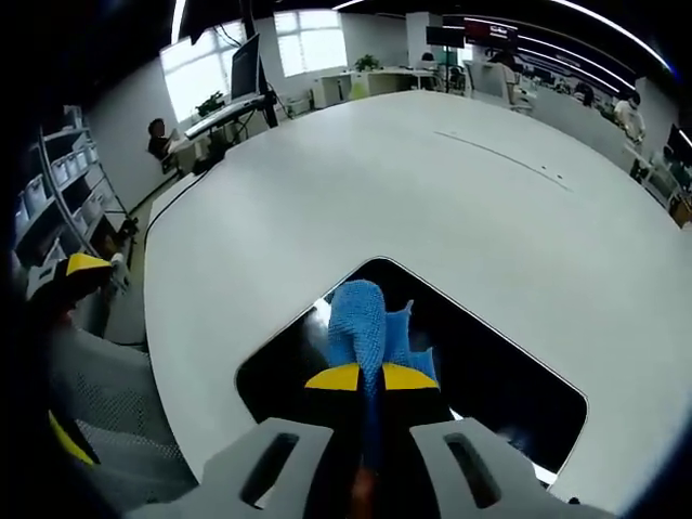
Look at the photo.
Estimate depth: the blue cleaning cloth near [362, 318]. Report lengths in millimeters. Approximately 116 mm
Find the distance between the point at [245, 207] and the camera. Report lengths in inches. Approximately 11.2 in
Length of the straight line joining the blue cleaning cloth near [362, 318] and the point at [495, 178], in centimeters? Approximately 27.9 cm
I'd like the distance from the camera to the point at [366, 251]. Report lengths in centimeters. Approximately 19.6 cm
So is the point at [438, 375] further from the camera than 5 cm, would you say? Yes
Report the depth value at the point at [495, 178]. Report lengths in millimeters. Approximately 253 mm
